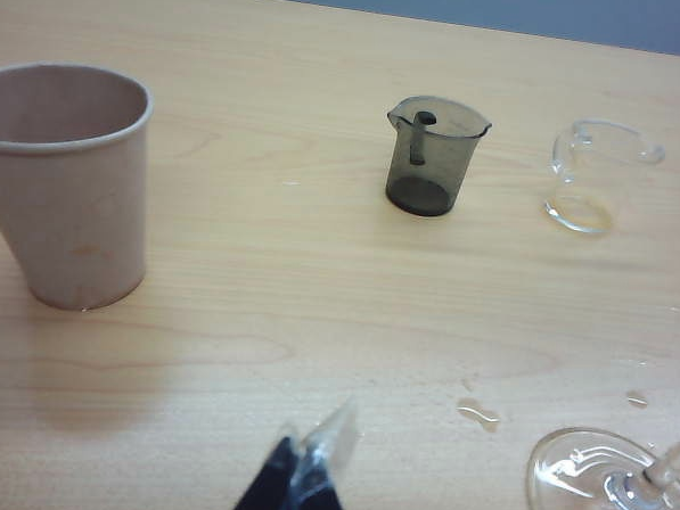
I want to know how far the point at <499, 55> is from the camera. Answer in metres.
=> 0.633 metres
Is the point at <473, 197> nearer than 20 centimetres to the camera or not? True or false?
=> False
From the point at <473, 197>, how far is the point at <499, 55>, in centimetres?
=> 34.4 centimetres
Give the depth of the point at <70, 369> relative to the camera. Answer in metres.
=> 0.222 metres
